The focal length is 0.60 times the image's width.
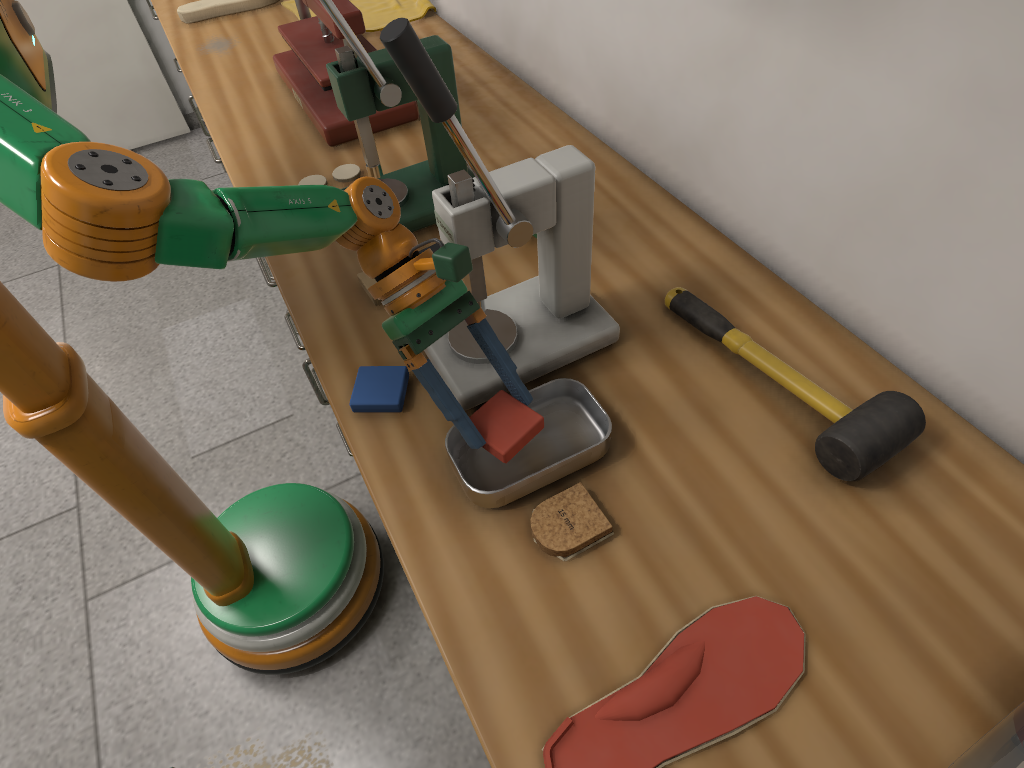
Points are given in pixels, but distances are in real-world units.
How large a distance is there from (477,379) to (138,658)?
126.9 centimetres

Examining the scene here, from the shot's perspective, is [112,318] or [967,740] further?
[112,318]

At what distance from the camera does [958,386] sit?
0.667m

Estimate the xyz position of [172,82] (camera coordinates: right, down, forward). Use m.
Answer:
(-1.587, -1.409, 2.913)

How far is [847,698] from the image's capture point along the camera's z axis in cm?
50.8

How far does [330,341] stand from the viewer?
81.2cm

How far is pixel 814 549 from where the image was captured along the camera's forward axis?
23.24 inches

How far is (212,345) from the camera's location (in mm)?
2088

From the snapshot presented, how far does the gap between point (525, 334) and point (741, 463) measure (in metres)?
0.285

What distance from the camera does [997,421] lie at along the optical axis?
25.33 inches

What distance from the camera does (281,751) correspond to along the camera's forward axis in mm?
1297

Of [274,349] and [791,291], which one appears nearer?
[791,291]

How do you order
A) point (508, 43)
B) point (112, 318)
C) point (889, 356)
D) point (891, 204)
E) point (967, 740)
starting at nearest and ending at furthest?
point (967, 740) → point (891, 204) → point (889, 356) → point (508, 43) → point (112, 318)

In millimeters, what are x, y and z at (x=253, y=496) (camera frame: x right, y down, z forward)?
(-607, 264, 1464)

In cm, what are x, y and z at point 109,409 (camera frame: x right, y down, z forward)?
(-61.4, 3.9, 95.1)

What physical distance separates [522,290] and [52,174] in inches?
20.35

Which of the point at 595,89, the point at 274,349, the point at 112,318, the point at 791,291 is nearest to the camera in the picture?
the point at 791,291

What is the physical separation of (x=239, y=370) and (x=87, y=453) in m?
1.155

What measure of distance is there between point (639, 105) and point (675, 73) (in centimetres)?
10.3

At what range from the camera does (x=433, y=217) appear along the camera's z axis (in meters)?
0.945

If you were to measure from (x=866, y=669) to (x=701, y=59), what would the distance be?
719mm

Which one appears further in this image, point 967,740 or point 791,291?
point 791,291

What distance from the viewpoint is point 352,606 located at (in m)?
1.374
